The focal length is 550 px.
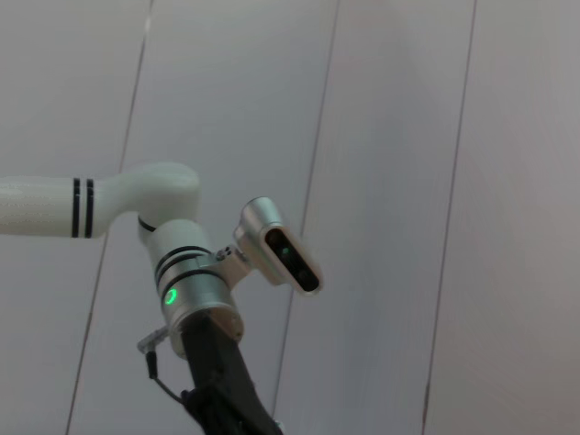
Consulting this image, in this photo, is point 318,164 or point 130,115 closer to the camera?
point 130,115

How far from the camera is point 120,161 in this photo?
91.3 centimetres

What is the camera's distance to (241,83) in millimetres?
1023

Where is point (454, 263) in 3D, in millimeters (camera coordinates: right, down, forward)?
(215, 61, 727)

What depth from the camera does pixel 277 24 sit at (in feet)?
3.48

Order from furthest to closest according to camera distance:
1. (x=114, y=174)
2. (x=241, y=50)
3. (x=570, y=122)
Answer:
(x=241, y=50)
(x=114, y=174)
(x=570, y=122)

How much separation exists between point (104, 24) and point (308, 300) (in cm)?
58.1

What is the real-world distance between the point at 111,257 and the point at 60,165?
0.16 metres

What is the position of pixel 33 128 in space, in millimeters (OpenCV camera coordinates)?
(-386, -135, 850)

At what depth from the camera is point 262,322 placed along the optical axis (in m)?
1.04

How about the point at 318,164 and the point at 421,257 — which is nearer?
the point at 421,257

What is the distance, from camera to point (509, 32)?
72.7 centimetres

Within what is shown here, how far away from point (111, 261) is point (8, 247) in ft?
0.49

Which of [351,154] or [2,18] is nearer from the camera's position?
[2,18]

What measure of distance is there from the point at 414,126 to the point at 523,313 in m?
0.35

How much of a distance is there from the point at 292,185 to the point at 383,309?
0.34 meters

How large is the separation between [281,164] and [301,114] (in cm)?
11.0

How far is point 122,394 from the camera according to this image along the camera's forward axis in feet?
3.01

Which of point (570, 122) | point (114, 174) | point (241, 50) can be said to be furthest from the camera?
point (241, 50)

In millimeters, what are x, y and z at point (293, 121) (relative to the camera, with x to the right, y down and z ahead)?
(6, -186, 1078)

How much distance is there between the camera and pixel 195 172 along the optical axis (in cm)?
97.9

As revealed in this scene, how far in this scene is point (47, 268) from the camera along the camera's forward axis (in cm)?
85.9

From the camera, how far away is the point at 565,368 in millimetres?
570
